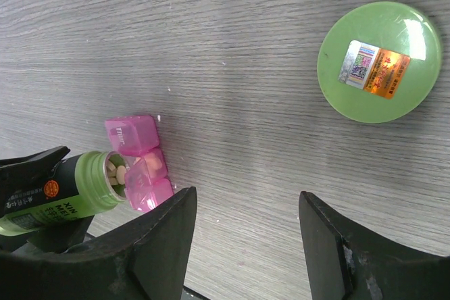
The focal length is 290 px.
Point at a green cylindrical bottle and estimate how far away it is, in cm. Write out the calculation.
Position in the image: (73, 195)
Edges: (49, 172), (64, 222)
Size in pixels = √((64 − 49)² + (222 − 172)²) = 52 px
True size ≈ 4.0 cm
Distance from the camera = focal length × true size / size in pixels = 290 × 4.0 / 52 = 22.3 cm
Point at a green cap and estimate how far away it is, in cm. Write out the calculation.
Position in the image: (379, 60)
Edges: (326, 35), (431, 88)
Size in pixels = √((431 − 326)² + (88 − 35)²) = 118 px
True size ≈ 4.8 cm
Distance from the camera = focal length × true size / size in pixels = 290 × 4.8 / 118 = 11.8 cm
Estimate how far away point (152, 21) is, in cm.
20.1
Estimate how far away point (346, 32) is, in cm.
12.3
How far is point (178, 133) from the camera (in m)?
0.231
